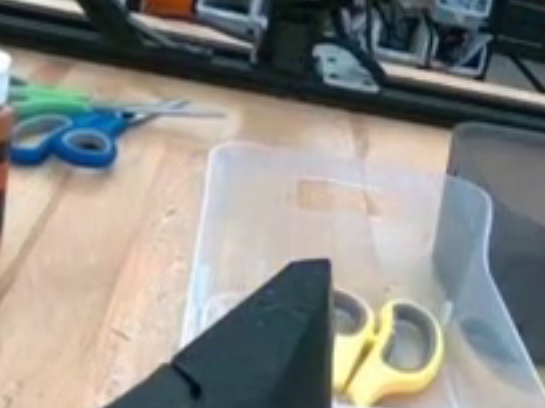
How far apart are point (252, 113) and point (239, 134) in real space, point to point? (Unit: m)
0.047 metres

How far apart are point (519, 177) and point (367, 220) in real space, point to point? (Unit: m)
0.131 metres

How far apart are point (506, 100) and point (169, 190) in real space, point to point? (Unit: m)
0.404 metres

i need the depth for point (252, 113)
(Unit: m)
0.699 metres

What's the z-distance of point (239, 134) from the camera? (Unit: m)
0.659 metres

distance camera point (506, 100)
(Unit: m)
0.814 metres

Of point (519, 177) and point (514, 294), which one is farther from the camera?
Point (519, 177)

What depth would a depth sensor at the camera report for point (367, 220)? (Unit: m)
0.448 metres

